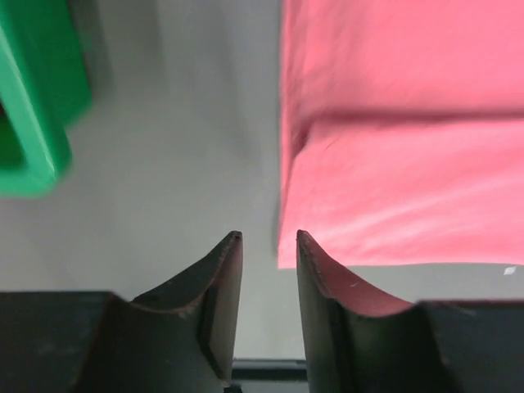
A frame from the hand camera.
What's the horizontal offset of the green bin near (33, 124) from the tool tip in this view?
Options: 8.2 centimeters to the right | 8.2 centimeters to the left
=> 8.2 centimeters to the left
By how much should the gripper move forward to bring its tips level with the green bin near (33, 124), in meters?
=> 0.008 meters
